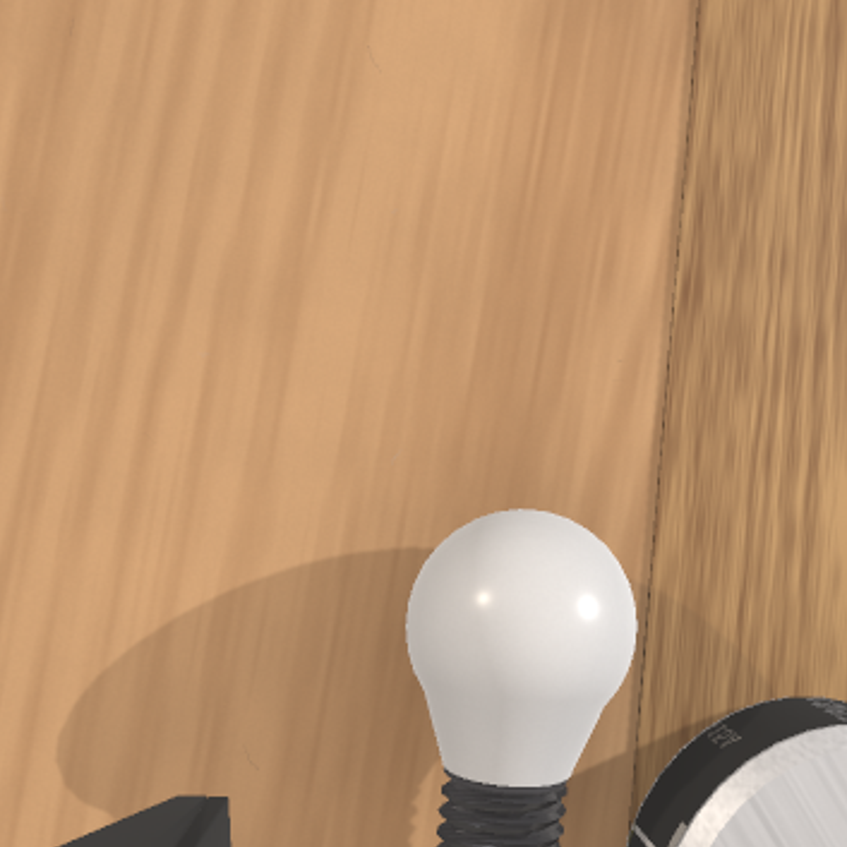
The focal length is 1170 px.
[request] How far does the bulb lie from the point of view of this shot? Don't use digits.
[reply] Twenty-two centimetres
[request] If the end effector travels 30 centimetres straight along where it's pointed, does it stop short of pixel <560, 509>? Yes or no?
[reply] No
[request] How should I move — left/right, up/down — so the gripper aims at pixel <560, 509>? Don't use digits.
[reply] Left two centimetres, then up zero centimetres
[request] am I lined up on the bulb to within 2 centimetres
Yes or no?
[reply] No
